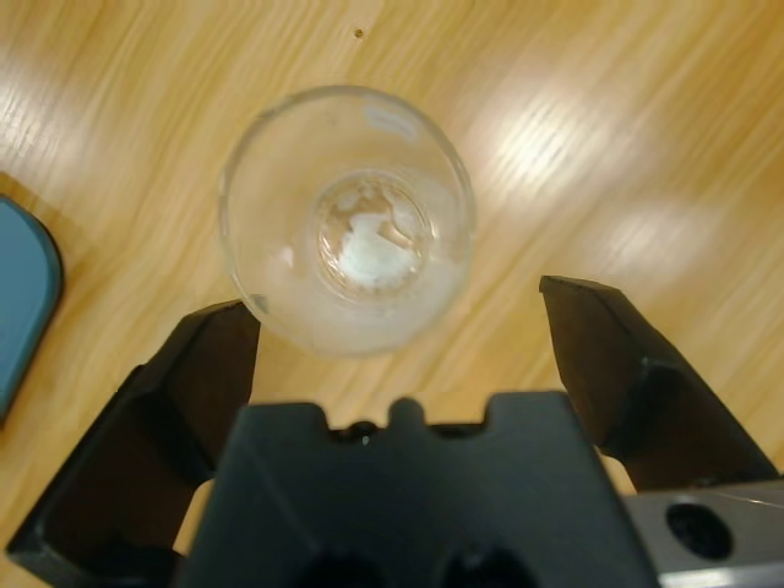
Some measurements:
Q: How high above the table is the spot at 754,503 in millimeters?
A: Its height is 142 millimetres.
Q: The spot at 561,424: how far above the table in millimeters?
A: It's 136 millimetres up.
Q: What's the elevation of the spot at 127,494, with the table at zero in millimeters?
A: It's 126 millimetres up.
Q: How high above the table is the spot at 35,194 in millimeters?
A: Its height is 0 millimetres.
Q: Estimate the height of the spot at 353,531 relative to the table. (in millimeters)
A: Its height is 148 millimetres.
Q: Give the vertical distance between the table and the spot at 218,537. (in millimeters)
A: It's 147 millimetres up.
